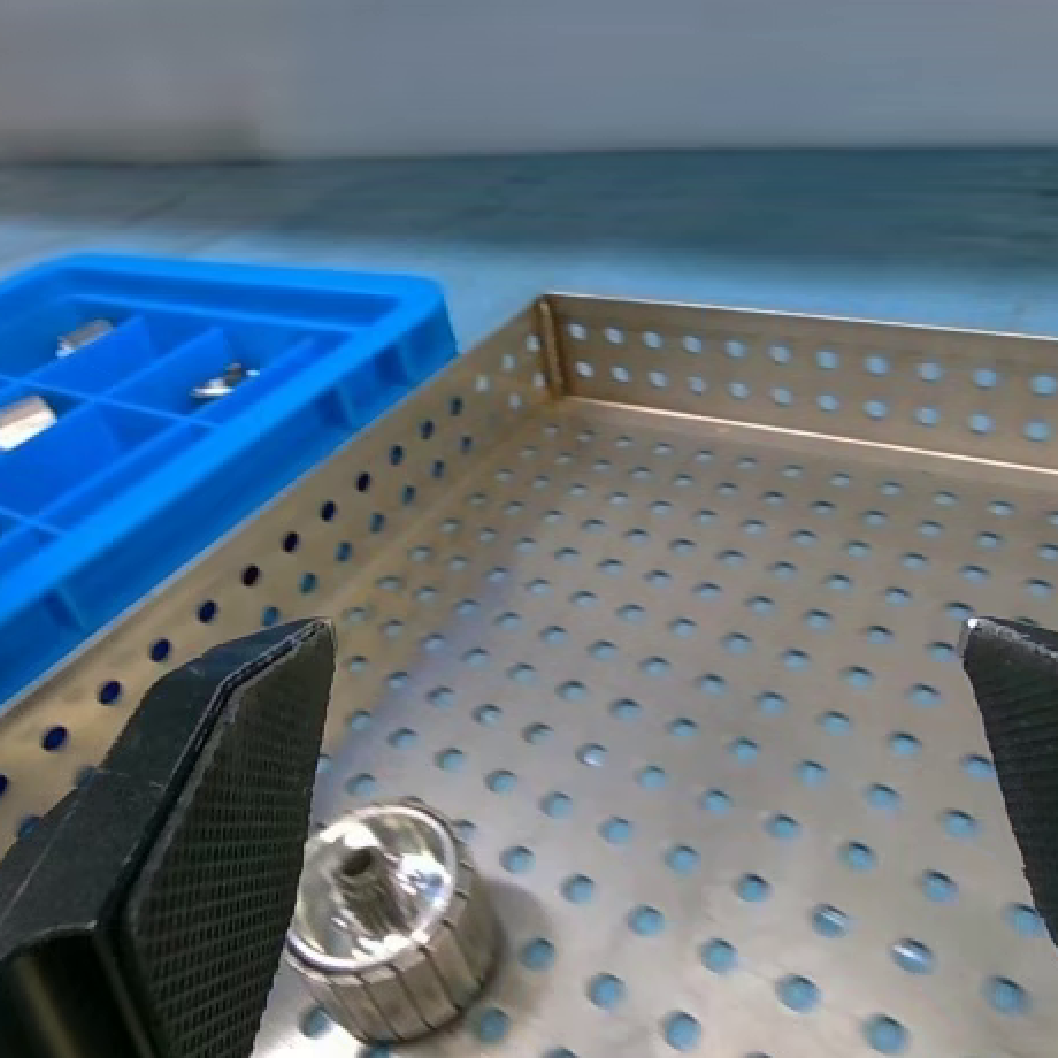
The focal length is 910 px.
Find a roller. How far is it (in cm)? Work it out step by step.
Pixel: (389, 921)
Edge pixels: (332, 821), (441, 1026)
Apparent size = √((441 − 332)² + (1026 − 821)²) = 232 px
True size ≈ 4.2 cm
Depth = focal length × true size ÷ apparent size = 910 × 4.2 ÷ 232 = 16.5 cm
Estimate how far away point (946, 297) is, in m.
0.329
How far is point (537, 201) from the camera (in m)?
0.511
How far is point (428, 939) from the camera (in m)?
0.154
